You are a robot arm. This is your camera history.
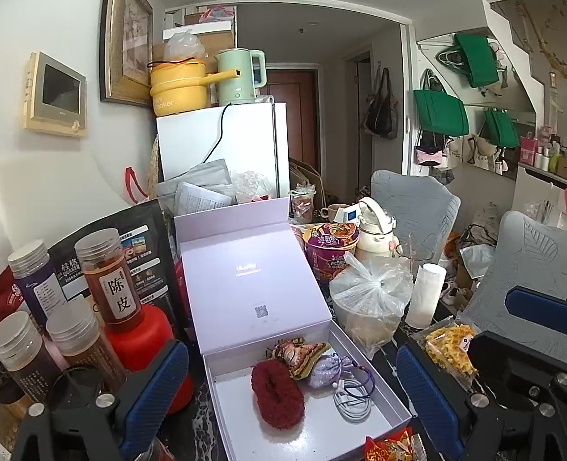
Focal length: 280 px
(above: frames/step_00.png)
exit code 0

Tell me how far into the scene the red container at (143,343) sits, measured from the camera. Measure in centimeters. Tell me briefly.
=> Close to 27.9 cm.
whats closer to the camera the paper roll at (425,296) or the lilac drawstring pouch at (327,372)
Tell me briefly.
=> The lilac drawstring pouch is closer to the camera.
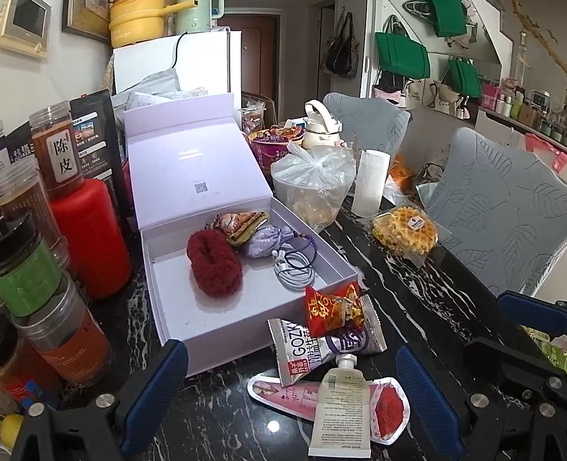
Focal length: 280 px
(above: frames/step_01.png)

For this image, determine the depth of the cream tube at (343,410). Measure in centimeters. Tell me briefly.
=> The cream tube at (343,410) sits about 19.7 cm away.
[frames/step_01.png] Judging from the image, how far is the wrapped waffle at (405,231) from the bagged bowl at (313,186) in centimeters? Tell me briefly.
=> Close to 15.9 cm.
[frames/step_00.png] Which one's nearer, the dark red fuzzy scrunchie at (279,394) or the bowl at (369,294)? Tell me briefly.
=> The dark red fuzzy scrunchie is nearer the lens.
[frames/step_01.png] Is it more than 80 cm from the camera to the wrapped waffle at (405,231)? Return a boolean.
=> false
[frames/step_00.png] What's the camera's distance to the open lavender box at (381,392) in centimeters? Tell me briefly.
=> That's 31.1 cm.
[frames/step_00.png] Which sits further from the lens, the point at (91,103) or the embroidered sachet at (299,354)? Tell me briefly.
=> Farther: the point at (91,103)
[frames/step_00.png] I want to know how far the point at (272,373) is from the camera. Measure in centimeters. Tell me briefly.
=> Roughly 34.3 cm.
